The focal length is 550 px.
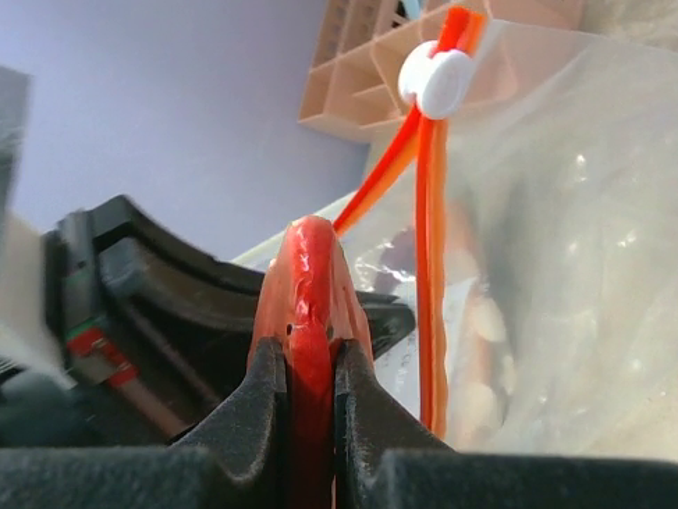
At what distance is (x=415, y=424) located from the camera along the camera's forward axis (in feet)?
0.286

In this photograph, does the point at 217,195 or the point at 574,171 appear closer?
the point at 574,171

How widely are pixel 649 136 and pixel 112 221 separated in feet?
1.098

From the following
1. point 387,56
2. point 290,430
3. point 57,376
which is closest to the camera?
point 290,430

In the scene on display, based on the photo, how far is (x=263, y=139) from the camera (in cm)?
67.7

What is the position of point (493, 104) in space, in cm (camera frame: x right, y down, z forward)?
(12.3, -11.9, 45.1)

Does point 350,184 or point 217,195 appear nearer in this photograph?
point 217,195

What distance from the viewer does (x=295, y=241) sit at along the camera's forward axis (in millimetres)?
122

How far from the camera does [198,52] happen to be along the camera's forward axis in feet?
2.080

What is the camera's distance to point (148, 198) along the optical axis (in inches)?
24.63

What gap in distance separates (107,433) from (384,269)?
27.6cm

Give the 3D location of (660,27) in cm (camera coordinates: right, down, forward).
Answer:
(20.8, -14.7, 36.9)

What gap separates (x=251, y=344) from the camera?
165 millimetres

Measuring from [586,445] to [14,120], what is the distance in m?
0.351

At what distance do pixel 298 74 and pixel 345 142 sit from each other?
10.3cm

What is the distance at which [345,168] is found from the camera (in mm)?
726

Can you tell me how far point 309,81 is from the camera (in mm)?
678

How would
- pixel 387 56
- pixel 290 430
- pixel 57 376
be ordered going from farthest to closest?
pixel 387 56
pixel 57 376
pixel 290 430

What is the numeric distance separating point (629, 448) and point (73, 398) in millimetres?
307

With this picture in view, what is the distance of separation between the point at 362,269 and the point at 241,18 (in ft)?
1.288

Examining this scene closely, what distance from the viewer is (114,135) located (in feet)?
1.983

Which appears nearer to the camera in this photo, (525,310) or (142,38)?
(525,310)

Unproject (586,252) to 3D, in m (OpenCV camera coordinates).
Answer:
(0.167, -0.001, 0.376)
